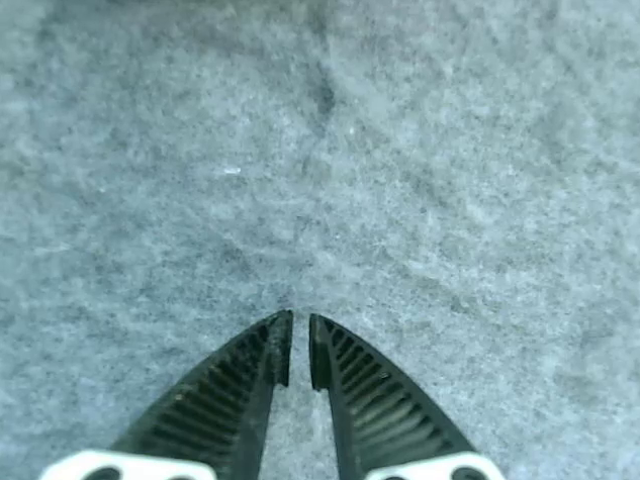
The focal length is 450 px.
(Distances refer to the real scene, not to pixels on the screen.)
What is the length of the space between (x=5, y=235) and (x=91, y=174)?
0.093 ft

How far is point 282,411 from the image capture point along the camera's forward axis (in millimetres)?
128

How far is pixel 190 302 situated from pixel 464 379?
0.272ft

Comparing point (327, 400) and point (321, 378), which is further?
point (327, 400)

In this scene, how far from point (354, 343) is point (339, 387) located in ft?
0.050

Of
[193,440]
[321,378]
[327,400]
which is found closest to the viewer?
[193,440]

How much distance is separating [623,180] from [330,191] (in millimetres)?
94

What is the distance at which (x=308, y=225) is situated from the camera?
0.442 feet

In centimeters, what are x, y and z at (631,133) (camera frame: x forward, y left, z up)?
(14.5, -10.1, 3.4)

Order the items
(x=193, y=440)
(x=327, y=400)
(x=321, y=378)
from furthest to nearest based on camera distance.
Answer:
1. (x=327, y=400)
2. (x=321, y=378)
3. (x=193, y=440)

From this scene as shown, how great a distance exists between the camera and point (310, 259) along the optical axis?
134 millimetres

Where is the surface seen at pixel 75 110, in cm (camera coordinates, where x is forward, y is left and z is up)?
(13.4, 7.1, 3.7)

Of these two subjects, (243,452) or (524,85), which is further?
(524,85)

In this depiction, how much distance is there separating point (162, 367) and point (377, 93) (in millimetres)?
102

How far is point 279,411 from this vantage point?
5.05 inches

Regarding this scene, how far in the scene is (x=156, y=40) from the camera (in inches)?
5.46

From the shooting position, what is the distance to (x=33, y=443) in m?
0.123

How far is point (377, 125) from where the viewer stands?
0.139 meters

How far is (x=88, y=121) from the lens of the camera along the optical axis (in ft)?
0.441

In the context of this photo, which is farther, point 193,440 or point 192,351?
point 192,351

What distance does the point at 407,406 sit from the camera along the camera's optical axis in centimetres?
8.9

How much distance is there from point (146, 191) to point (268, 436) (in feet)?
0.254

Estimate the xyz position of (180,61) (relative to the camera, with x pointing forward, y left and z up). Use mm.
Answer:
(139, 42, 54)
